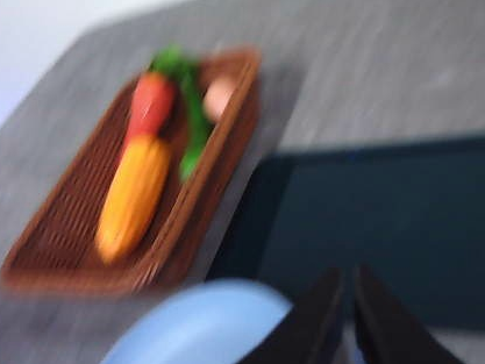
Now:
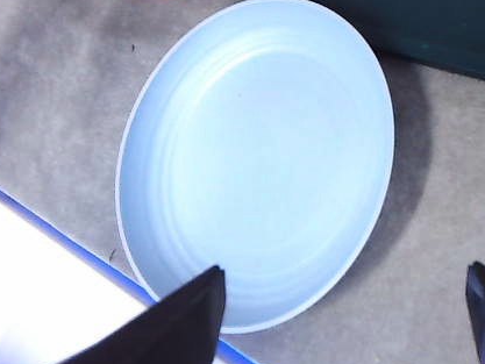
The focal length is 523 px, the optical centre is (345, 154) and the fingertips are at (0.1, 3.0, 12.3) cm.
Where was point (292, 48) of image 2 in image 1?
[229, 322]
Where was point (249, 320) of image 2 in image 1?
out of view
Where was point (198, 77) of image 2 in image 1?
[142, 362]
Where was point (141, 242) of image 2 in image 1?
out of view
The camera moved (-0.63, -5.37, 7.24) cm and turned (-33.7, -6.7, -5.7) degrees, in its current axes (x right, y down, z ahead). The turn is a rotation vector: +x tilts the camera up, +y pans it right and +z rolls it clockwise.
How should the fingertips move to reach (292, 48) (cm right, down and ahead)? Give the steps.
In image 1: (229, 322)
Lens distortion: small
Without the rotation = (229, 322) rotated by (33.7, 6.7, 5.7) degrees = (294, -4)
Parallax in y = -4 − 48 = -52 px
Pixels from centre = -4 − 154 = -158 px
Depth = (focal length × move down − pixels from centre × move ahead) ÷ parallax = (523 × (-5.37) − (-158) × 7.24) ÷ (-52) = (-2808.51 − (-1143.92)) ÷ (-52) = -1664.59 ÷ (-52) = 32.0 cm
Right of the camera = (x − centre x) × depth ÷ focal length = (292 − 345) × 32.0 ÷ 523 = -3.2 cm
Down from the camera = (y − centre y) × depth ÷ focal length = (48 − 154) × 32.0 ÷ 523 = -6.5 cm
From the fingertips = (right, down, depth) − fingertips = (-3.2, -6.5, 32.0) − (0.1, 3.0, 12.3) = (-3.3, -9.5, 19.7) cm
Between the fingers? no
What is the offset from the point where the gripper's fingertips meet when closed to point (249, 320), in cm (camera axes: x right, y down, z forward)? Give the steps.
In image 1: out of view, so can't triangulate
Estimated depth ≈ 27.2 cm
Right of the camera = (x − centre x) × depth ÷ focal length = (249 − 345) × 27.2 ÷ 523 = -5.0 cm
Down from the camera = (y − centre y) × depth ÷ focal length = (320 − 154) × 27.2 ÷ 523 = 8.6 cm
From the fingertips = (right, down, depth) − fingertips = (-5.0, 8.6, 27.2) − (0.1, 3.0, 12.3) = (-5.1, 5.6, 14.9) cm
Between the fingers? no
